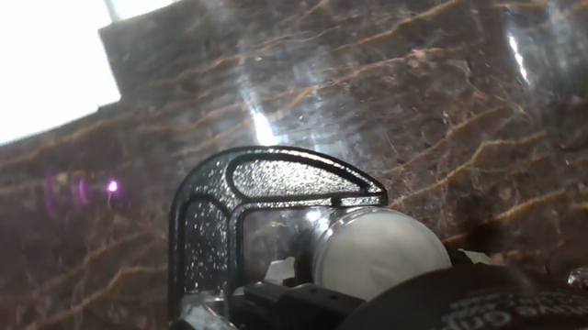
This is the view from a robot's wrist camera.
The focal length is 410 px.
<question>Point column 96, row 300 — depth, in cm?</question>
<answer>27.5 centimetres.</answer>
<question>Is point column 518, row 170 less than 50 centimetres away from where the picture was taken? Reply YES or NO.</question>
<answer>YES.</answer>
<question>Find the distance between point column 199, row 147 and the camera. In cm, please.</question>
<answer>28.2 centimetres.</answer>
<question>What depth would a depth sensor at the camera report for point column 61, row 269, in cm?</question>
<answer>27.6 centimetres.</answer>
<question>I need the actual distance from point column 438, row 39 to point column 199, row 147, not the on-screen one. In cm, please.</question>
<answer>18.0 centimetres.</answer>
<question>Give the depth of point column 395, row 82 relative to the camera. In cm, please.</question>
<answer>28.7 centimetres.</answer>
<question>What's the range from the camera to point column 438, row 39, in cm?</question>
<answer>28.9 centimetres.</answer>
<question>How far into the scene is point column 175, row 37, counting from the camera, in cm?</question>
<answer>28.7 centimetres.</answer>
